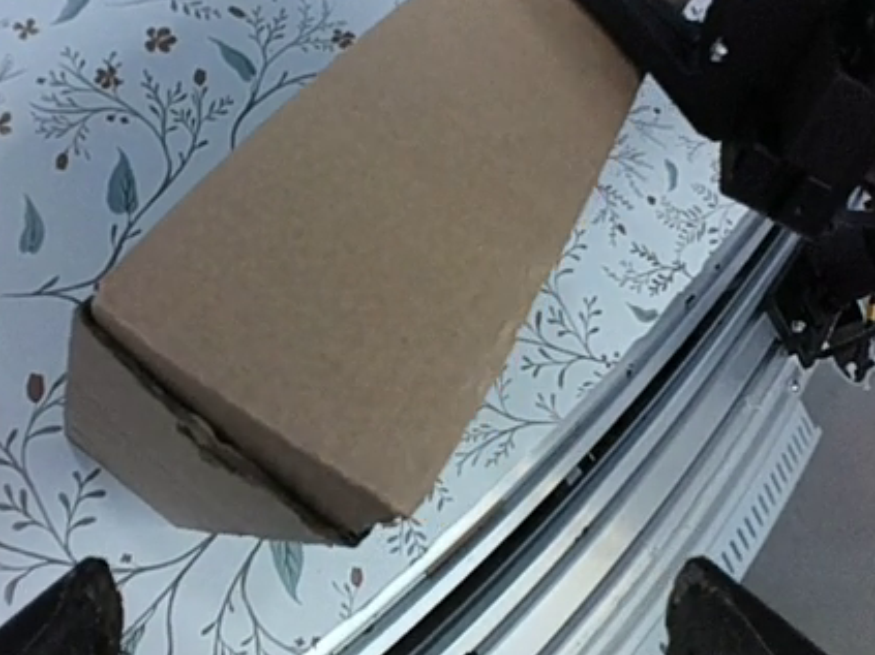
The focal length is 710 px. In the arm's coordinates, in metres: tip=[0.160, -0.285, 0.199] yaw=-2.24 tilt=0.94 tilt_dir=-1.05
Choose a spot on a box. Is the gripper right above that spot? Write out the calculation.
Box: pixel (286, 358)
Spot straight below the gripper: (165, 553)
Error right in the image ≈ -0.016 m, after correcting for the viewing angle (in raw pixels, the point is right of the landing spot)
Error up in the image ≈ 0.037 m
Image right, in the arm's axes = (cos(yaw), sin(yaw)) = (cos(-2.24), sin(-2.24)) = (-0.620, -0.784)
Image up, in the arm's axes = (-sin(yaw), cos(yaw)) = (0.784, -0.620)
Move = error right × image right + error up × image up = -0.016 × (-0.620, -0.784) + 0.037 × (0.784, -0.620) = (0.039, -0.010) m
Target = tip + move = (0.160, -0.285) + (0.039, -0.010) = (0.199, -0.295) m
Distance to move = √(0.039² + (-0.010)²) = 0.040 m
Lined up (within 0.02 m)? 0.040 ≥ 0.02, so no
